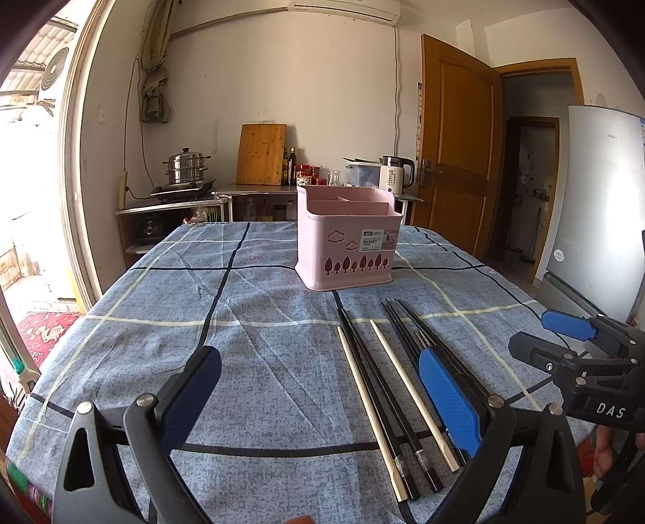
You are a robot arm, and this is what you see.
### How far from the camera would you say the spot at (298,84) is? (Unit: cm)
~131.9 cm

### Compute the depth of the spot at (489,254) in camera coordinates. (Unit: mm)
~2590 mm

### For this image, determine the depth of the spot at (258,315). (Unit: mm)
~285 mm

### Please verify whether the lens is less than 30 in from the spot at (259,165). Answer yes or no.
no

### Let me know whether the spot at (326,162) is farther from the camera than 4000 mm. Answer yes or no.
no

